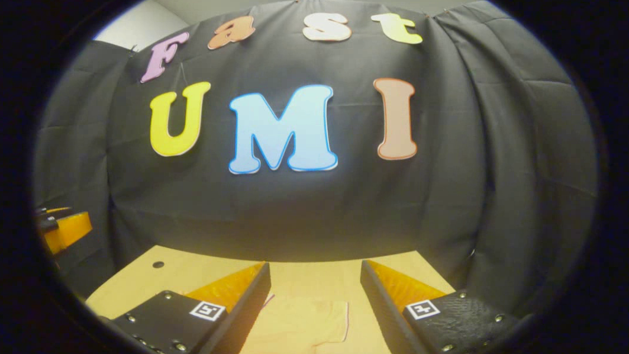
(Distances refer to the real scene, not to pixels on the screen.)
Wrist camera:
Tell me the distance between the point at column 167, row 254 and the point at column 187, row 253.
4.3 inches
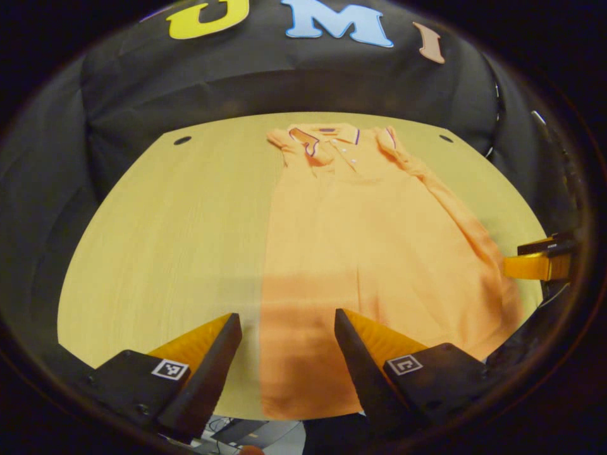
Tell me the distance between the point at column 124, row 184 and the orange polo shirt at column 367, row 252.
22.1 inches
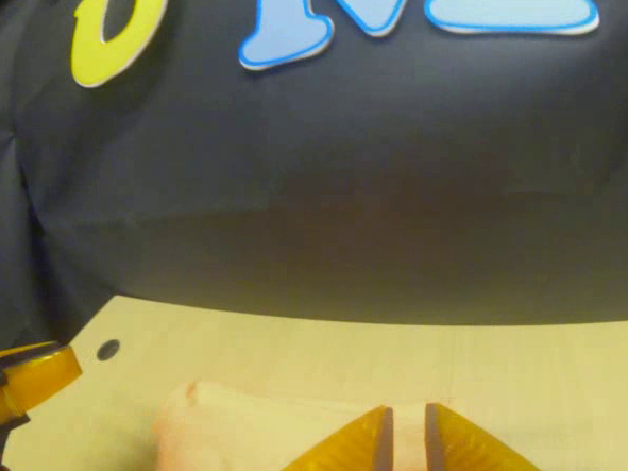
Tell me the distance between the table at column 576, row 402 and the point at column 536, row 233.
8.2 inches
